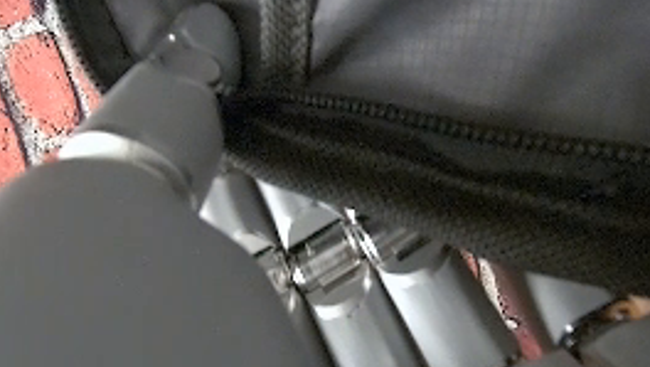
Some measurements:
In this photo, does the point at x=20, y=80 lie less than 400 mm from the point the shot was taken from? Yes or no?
No.
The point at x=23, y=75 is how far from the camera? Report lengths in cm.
Around 54.2 cm.
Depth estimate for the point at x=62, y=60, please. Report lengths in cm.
Around 54.0 cm.
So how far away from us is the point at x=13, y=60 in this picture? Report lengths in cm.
Around 54.1 cm.
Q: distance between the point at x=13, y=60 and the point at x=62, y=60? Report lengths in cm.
Around 4.7 cm.
